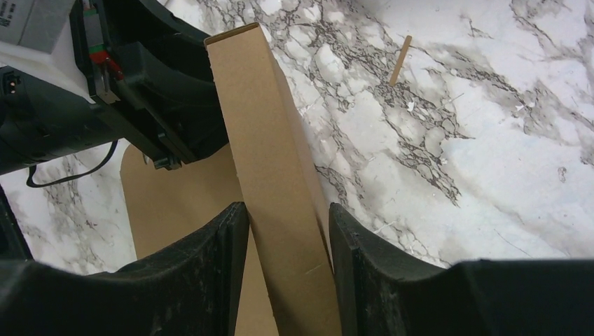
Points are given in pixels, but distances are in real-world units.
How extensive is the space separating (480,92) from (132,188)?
0.336 meters

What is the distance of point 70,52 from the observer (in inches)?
5.11

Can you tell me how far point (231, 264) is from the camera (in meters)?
0.110

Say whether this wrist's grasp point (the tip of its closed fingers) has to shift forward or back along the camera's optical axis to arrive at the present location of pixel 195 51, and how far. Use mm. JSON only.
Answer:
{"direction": "forward", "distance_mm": 46}

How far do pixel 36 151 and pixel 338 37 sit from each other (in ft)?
0.811

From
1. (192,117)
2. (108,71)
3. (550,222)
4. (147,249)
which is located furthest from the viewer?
(147,249)

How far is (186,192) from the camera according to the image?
0.293 meters

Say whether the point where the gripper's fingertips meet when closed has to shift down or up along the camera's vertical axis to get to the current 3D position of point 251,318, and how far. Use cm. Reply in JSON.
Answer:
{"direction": "down", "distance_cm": 11.2}

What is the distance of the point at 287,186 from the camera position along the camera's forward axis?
0.454 ft

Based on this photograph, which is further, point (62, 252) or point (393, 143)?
point (62, 252)

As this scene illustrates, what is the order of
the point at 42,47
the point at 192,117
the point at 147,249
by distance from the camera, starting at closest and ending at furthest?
the point at 42,47, the point at 192,117, the point at 147,249

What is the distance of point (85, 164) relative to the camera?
32.0 centimetres

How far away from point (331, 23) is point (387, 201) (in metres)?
0.175

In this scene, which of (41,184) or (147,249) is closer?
(147,249)

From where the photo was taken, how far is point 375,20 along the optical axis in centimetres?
28.1

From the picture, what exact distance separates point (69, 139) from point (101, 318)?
164 mm

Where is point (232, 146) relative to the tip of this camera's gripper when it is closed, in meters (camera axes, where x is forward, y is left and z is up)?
(-0.005, 0.026, 0.030)

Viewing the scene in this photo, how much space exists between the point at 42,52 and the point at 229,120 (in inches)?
2.90

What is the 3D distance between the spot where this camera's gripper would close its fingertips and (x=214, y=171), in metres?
0.160

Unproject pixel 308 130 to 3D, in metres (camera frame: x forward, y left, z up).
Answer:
(0.280, -0.009, 0.036)

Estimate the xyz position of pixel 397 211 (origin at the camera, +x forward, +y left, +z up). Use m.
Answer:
(0.257, -0.083, -0.036)

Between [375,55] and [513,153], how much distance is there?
0.143 meters

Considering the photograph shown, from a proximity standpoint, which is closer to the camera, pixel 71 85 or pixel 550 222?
pixel 71 85

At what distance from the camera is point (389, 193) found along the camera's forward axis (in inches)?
10.21

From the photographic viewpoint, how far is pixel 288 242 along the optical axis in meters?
0.135

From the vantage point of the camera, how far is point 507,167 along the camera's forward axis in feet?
0.804

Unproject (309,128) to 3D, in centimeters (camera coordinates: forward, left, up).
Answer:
(28.0, -1.0, 3.8)
